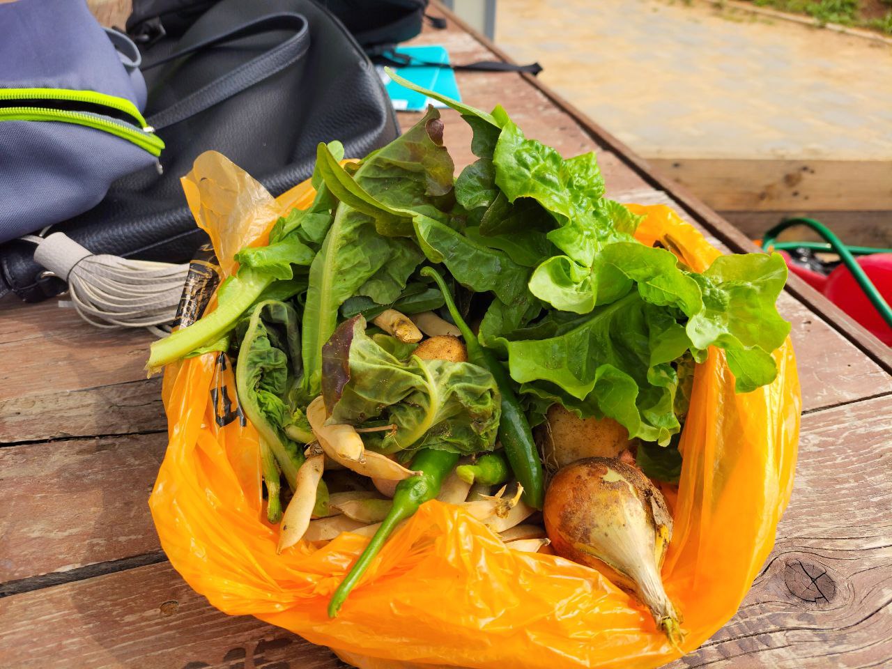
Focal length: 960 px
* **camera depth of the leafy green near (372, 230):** 54.2 centimeters
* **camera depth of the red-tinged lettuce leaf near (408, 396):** 47.9 centimeters
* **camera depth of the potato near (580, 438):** 50.9 centimeters
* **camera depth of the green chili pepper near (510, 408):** 50.3 centimeters
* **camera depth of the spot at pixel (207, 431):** 50.2 centimeters
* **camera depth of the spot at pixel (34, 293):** 69.1 centimeters
